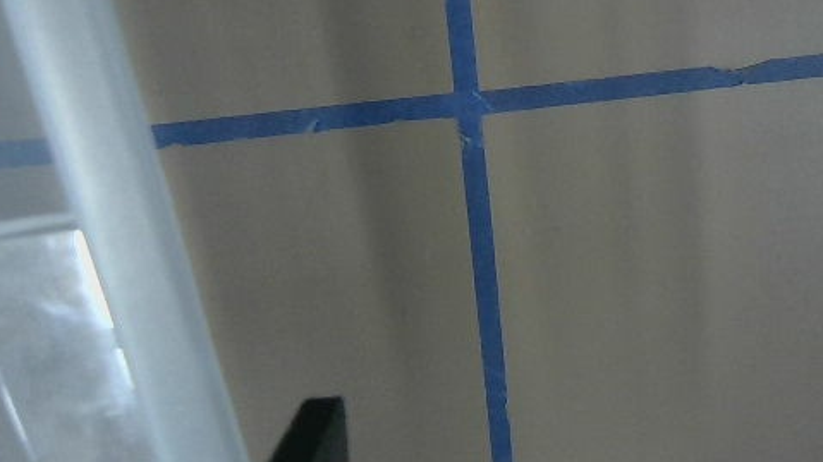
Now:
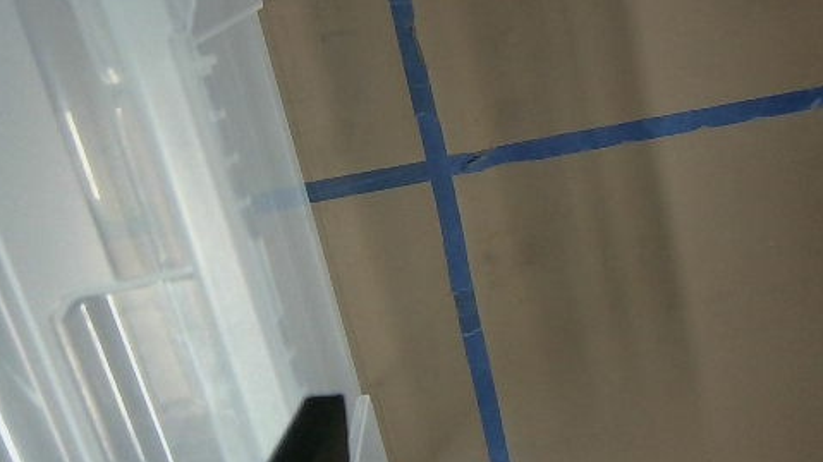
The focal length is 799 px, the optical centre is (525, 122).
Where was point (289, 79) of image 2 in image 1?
out of view
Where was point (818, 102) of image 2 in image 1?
[314, 125]
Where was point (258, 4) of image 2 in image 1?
out of view
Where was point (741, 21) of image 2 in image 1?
[211, 26]
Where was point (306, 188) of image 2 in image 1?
out of view
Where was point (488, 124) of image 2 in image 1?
out of view
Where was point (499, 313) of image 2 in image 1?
out of view
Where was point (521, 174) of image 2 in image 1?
out of view
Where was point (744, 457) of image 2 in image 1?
out of view
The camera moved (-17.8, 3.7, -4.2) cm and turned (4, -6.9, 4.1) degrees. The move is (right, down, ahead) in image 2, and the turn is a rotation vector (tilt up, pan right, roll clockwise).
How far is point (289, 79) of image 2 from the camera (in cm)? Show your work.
Match in image 1: out of view, so can't triangulate
Depth ≈ 35.3 cm
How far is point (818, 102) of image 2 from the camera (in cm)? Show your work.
Match in image 1: (314, 125)
Lens distortion: small
Corrected for the turn = (314, 125) rotated by (-4, 6.9, -4.1) degrees = (416, 192)
Parallax in x = 416 - 818 = -402 px
Pixels from centre = 416 - 525 = -109 px
Depth = (focal length · move right - pixels from centre · move ahead) / parallax = (799 · (-17.8) - (-109) · (-4.2)) / (-402) = (-14222.2 - 457.8) / (-402) = -14680 / (-402) = 36.5 cm
